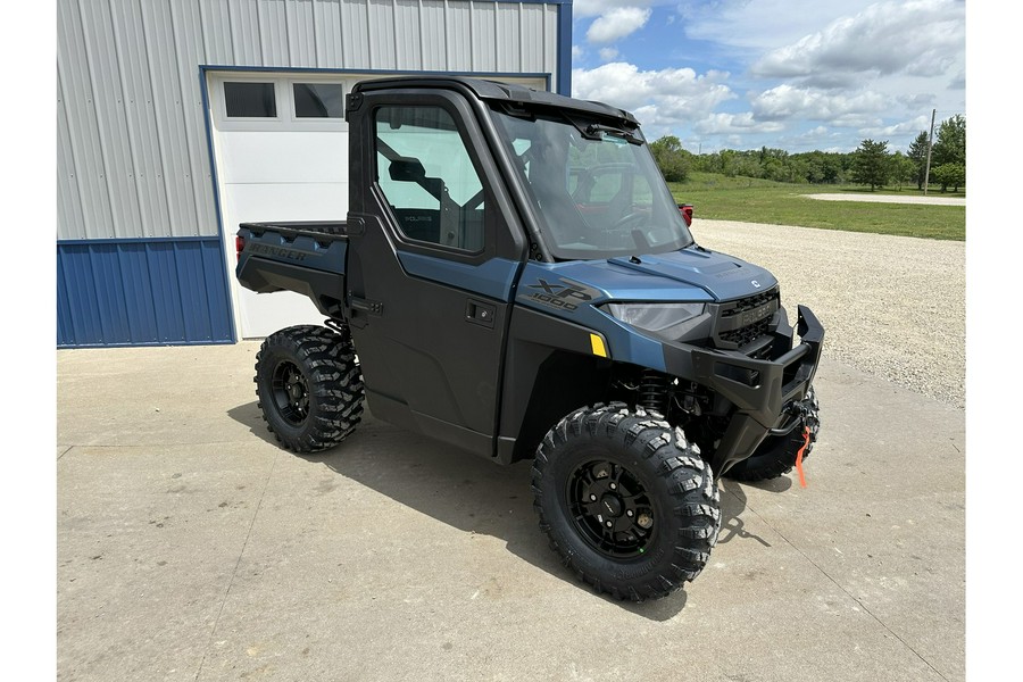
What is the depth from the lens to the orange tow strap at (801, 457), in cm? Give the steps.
Edge pixels: (804, 426), (800, 487)
Real span parallel to the image plane ≈ 36.2 cm
Apparent span = √((804 - 800)² + (487 - 426)²) = 61 px
Focal length ≈ 660 px
Depth = focal length · real span / apparent span = 660 · 36.2 / 61 = 391.7 cm
